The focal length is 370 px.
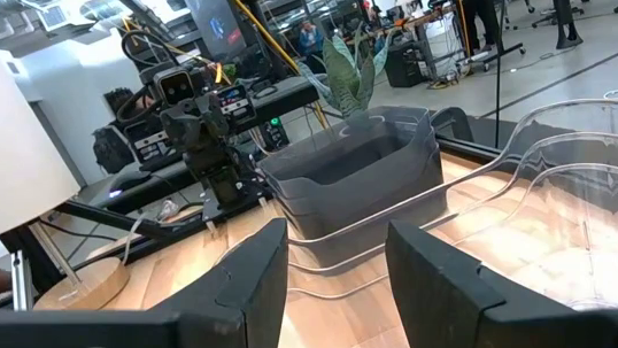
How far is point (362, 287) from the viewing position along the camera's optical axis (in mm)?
390

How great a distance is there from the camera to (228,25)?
105.2cm

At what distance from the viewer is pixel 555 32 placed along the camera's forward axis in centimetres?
420.0

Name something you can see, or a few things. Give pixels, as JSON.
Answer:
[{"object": "clear baskets", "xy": [585, 223]}]

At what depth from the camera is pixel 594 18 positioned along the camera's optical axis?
14.165ft

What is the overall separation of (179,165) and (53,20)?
14.964 feet

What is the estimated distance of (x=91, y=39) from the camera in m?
4.481

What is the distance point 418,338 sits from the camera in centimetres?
8.5

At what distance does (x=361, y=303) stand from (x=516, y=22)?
226.11 inches

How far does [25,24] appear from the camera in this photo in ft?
14.054

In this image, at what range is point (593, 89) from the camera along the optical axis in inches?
104.26

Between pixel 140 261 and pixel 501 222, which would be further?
pixel 140 261

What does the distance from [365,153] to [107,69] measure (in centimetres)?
497.5

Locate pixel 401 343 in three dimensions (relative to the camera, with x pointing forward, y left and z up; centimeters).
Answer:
(31.0, -7.7, -14.1)

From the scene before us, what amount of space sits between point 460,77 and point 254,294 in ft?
15.432

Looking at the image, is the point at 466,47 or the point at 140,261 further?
the point at 466,47

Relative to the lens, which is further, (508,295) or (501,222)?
(501,222)

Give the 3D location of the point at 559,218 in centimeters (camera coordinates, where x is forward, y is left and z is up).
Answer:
(36.6, -24.8, -4.4)
